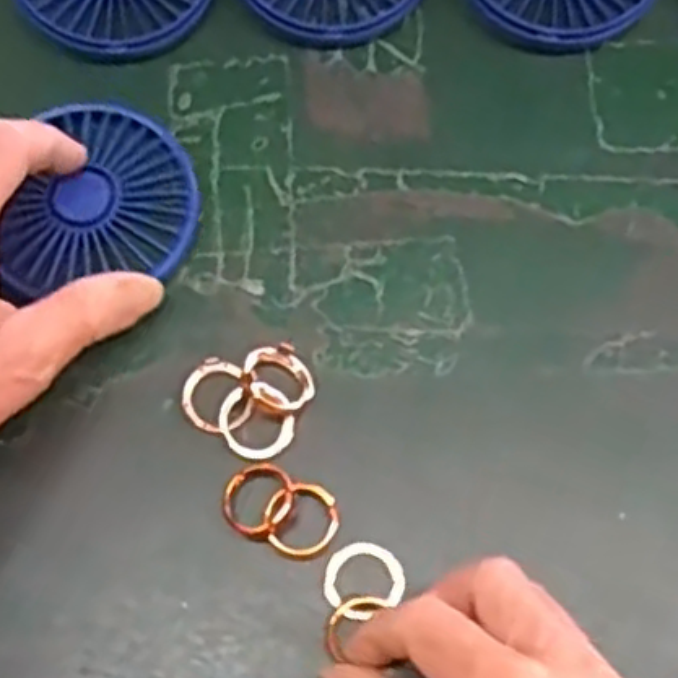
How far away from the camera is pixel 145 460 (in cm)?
36.7

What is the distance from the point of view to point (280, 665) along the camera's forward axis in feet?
1.139

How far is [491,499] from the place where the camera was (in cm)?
37.1

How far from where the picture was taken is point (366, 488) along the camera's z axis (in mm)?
367

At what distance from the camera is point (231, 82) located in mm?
428

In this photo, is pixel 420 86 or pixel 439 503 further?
pixel 420 86

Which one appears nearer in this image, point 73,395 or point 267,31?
point 73,395

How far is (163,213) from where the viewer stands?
40.1 cm

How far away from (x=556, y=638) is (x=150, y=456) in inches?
6.35

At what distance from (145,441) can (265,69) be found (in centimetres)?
16.8

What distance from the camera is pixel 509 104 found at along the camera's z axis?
1.396ft

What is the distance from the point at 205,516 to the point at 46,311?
9.2cm

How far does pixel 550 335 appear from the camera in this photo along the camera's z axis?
1.286 ft

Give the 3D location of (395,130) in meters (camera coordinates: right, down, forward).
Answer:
(0.023, -0.085, 0.421)

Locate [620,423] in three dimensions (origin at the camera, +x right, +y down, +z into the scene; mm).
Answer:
(107, 33, 380)

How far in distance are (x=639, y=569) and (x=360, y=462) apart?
0.110m

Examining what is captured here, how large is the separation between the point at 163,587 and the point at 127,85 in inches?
8.22

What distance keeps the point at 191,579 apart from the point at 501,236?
0.182m

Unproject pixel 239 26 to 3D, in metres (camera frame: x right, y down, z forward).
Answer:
(-0.042, -0.131, 0.436)

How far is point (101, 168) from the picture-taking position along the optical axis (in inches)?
15.75

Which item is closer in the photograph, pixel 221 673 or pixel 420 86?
pixel 221 673
